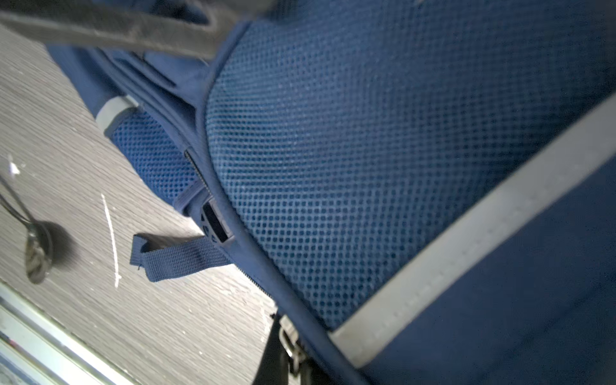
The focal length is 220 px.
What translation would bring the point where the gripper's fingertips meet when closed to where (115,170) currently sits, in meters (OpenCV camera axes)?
(-0.154, -0.068, 0.091)

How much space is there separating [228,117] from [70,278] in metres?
0.248

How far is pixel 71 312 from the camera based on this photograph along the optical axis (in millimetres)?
204

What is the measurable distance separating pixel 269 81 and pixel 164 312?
0.206 m

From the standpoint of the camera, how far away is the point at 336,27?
6.7 centimetres

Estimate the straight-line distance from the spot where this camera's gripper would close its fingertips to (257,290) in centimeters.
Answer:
8.8

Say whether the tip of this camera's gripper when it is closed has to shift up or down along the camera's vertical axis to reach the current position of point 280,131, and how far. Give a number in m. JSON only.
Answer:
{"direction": "up", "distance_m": 0.069}

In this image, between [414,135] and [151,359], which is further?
[151,359]

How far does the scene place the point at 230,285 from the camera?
17.7 centimetres

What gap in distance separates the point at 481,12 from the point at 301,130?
0.196 ft

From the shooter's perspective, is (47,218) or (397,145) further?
(47,218)

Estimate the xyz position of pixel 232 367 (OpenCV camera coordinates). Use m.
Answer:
(-0.054, 0.138, 0.181)

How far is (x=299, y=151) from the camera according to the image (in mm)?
69

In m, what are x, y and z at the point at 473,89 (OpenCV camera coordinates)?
(0.050, -0.027, 0.061)

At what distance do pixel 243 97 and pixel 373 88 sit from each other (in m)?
0.042

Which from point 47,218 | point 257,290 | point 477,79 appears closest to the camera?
point 477,79

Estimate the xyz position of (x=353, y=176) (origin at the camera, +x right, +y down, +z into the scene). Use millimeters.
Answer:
(17, -5, 65)

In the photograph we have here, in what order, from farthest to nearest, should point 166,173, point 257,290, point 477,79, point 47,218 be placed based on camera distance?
point 47,218, point 257,290, point 166,173, point 477,79

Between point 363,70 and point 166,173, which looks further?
point 166,173

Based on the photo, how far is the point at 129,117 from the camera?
14.7 cm

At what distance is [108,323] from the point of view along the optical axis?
0.652 feet

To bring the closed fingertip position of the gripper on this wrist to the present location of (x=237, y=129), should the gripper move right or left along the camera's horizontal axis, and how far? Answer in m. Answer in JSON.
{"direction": "left", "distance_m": 0.019}

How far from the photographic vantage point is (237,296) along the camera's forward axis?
0.579 ft

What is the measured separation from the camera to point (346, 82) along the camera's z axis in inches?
2.62

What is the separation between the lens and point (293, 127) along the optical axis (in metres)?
0.070

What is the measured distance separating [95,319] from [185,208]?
0.525ft

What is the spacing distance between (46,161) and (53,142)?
19mm
